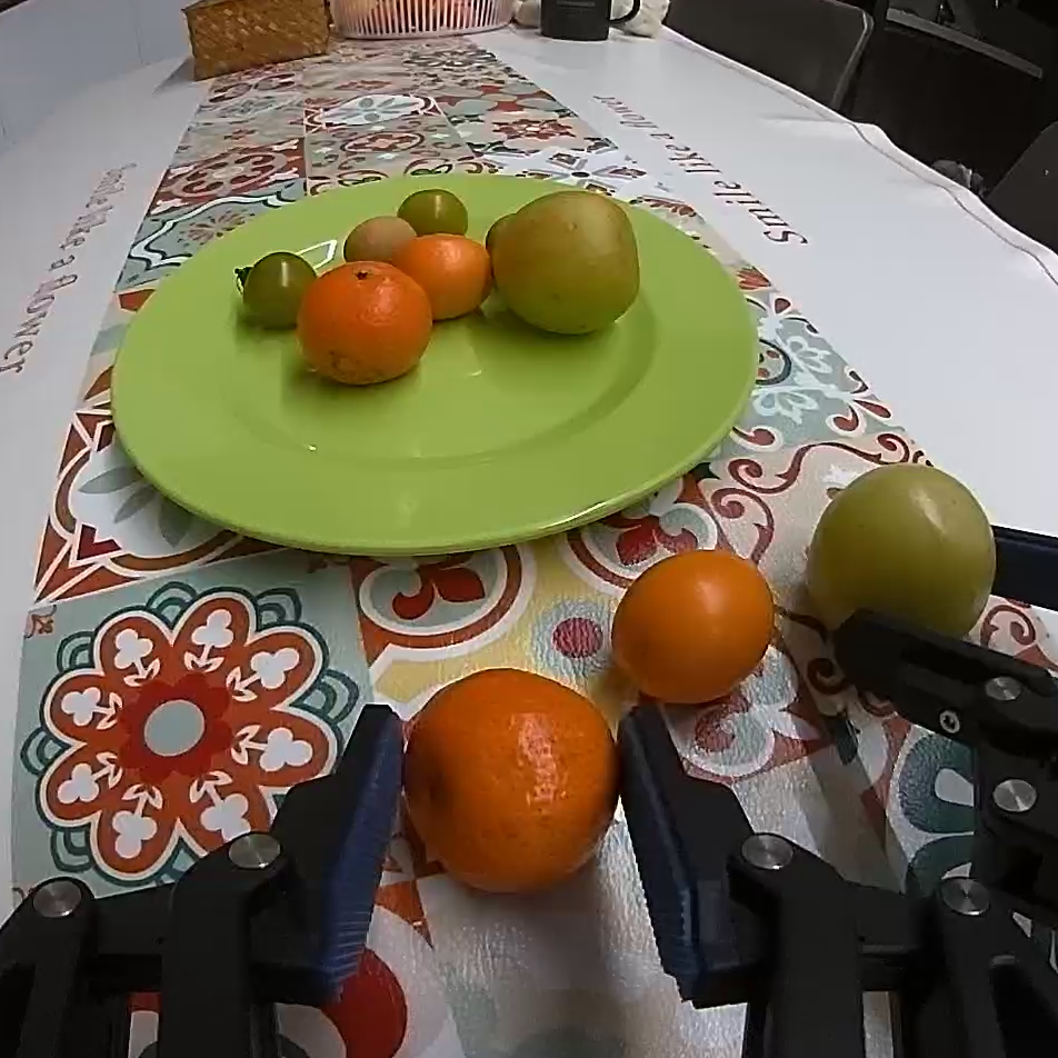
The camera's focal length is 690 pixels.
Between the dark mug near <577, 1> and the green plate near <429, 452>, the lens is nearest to the green plate.
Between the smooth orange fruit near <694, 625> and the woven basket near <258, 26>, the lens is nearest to the smooth orange fruit.
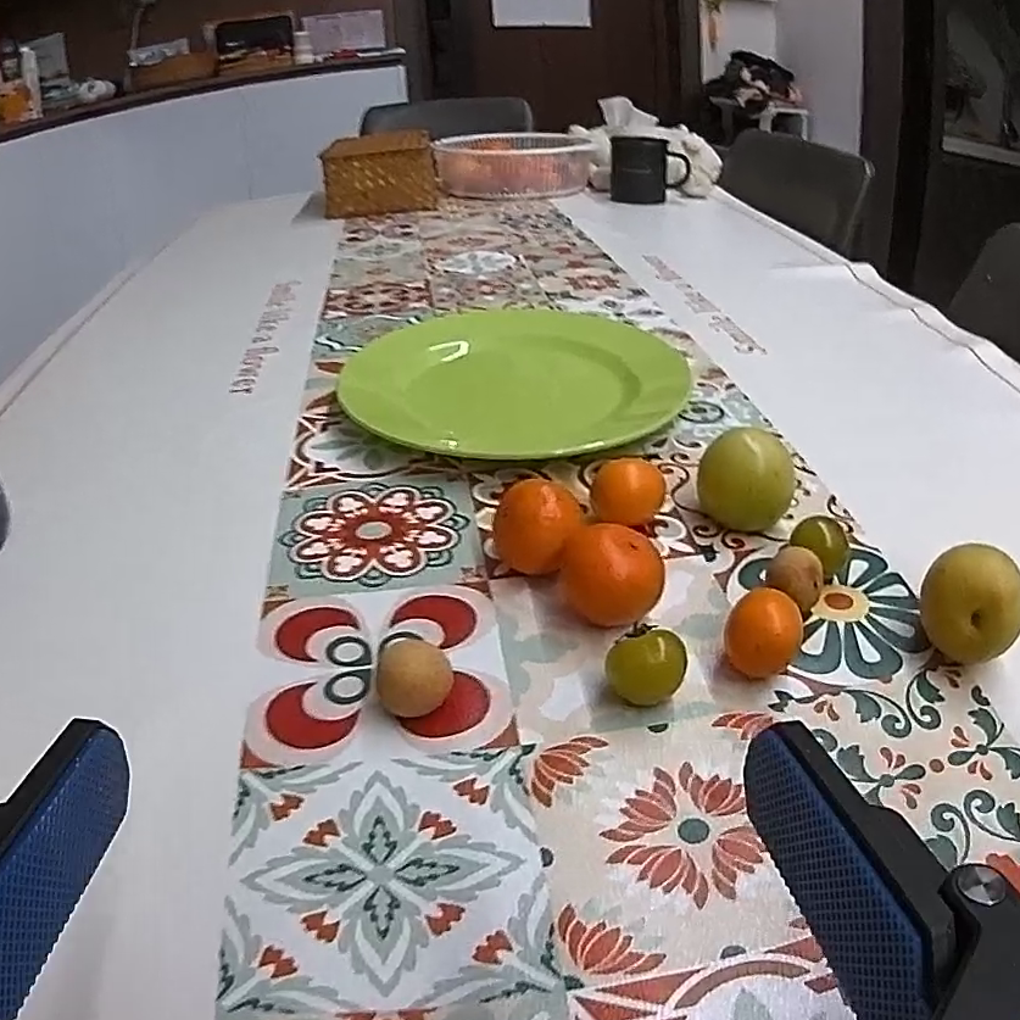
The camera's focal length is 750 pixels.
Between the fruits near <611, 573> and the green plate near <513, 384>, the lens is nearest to the fruits.
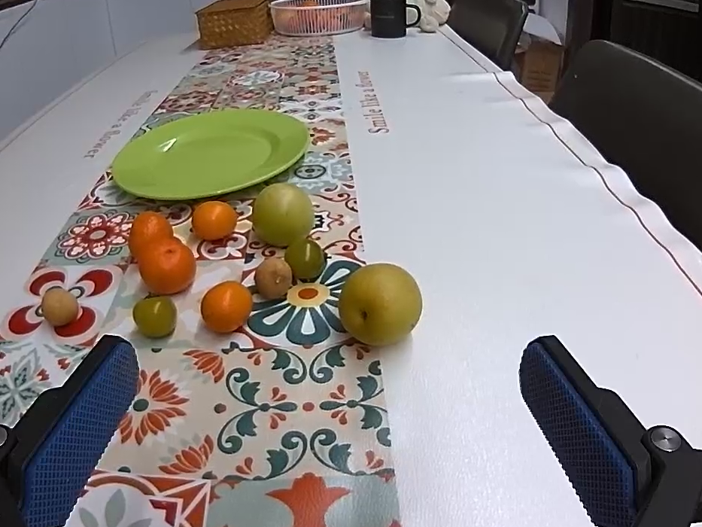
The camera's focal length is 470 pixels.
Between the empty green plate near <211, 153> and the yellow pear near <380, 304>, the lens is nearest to the yellow pear.
